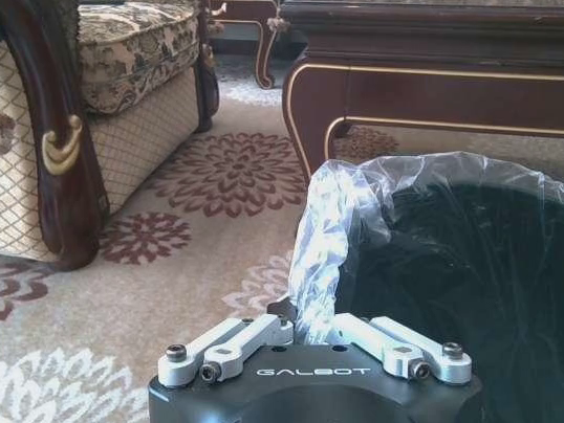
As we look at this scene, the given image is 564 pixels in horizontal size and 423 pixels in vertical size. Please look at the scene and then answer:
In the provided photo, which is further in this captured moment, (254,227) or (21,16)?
(254,227)

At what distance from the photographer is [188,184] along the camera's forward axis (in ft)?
3.887

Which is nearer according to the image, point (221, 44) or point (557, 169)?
point (557, 169)

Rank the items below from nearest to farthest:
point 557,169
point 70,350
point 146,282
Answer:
point 70,350 → point 146,282 → point 557,169

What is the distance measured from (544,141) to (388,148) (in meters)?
0.580

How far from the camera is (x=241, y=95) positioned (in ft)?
6.311

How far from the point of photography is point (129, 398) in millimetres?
610

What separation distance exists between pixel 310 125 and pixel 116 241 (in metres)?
0.521

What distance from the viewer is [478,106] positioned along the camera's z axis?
710mm

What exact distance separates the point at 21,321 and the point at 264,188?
661mm

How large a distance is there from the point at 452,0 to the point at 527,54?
154 mm

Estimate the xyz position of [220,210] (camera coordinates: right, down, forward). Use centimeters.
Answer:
(-15.9, -0.1, 107.0)

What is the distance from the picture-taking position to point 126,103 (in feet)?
2.936

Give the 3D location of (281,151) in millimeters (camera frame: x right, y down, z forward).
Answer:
(-3, -201, 1390)

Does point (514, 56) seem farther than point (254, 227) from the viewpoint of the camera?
No

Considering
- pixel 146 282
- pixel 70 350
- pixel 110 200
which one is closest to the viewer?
pixel 70 350

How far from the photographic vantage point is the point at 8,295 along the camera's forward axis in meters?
0.789

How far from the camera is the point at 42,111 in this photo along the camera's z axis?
69.7 cm

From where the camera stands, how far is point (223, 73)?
2262 millimetres

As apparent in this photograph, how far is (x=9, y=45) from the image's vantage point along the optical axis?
635 mm

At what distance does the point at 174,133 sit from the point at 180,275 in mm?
560

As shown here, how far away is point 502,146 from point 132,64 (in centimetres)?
123.6

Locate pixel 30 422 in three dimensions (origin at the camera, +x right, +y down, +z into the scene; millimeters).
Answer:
(-357, 300, 575)
